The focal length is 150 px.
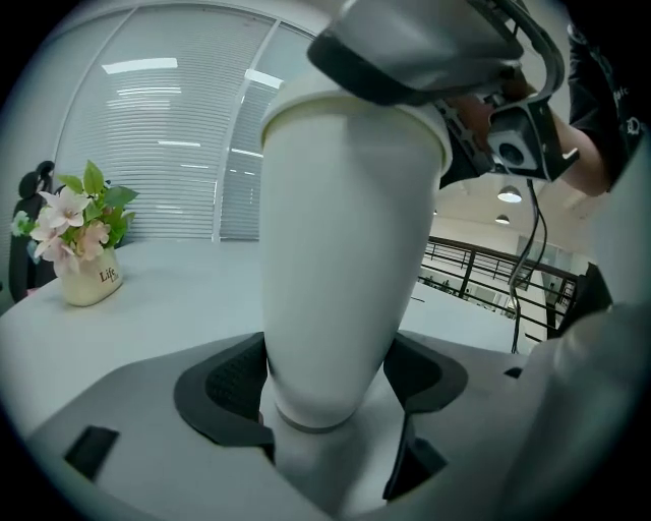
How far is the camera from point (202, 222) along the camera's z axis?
625mm

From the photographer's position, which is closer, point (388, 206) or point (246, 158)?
point (388, 206)

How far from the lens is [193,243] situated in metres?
0.56

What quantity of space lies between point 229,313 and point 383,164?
24.9 cm

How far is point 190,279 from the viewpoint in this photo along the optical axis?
26.7 cm

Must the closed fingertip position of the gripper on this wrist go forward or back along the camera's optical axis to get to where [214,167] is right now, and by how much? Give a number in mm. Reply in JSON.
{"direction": "forward", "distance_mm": 473}

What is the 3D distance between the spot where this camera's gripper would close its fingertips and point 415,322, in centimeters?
21.2

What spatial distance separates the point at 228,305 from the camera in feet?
0.71

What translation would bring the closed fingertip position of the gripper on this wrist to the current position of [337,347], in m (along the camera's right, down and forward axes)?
(-0.004, -0.021, -0.057)

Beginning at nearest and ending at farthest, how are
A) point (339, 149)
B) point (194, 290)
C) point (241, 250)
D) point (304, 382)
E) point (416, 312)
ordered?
point (339, 149) → point (304, 382) → point (194, 290) → point (416, 312) → point (241, 250)

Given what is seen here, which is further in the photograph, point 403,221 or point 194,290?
point 194,290

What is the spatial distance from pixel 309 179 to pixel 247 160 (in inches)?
35.72

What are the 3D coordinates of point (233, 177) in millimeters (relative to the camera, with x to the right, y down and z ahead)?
(-473, -427, 663)

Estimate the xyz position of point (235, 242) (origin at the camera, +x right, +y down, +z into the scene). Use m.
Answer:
(-0.461, -0.092, 0.718)

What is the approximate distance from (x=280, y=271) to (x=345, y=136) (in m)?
0.05

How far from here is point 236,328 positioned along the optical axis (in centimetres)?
17.4

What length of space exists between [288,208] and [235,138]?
3.094 feet

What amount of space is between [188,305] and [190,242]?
22.67 inches

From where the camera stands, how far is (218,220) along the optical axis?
0.66 meters

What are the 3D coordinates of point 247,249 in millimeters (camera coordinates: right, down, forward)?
(-323, -45, 596)

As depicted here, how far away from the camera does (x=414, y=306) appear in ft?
0.99

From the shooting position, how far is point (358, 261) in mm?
44

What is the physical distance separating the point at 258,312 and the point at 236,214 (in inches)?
27.96

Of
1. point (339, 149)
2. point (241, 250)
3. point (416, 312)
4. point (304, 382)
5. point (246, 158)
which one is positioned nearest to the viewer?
point (339, 149)

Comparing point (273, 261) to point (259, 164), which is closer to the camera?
point (273, 261)

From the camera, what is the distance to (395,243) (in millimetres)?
44

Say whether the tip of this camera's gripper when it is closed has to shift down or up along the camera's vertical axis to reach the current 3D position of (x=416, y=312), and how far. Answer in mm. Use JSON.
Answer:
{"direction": "down", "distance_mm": 53}
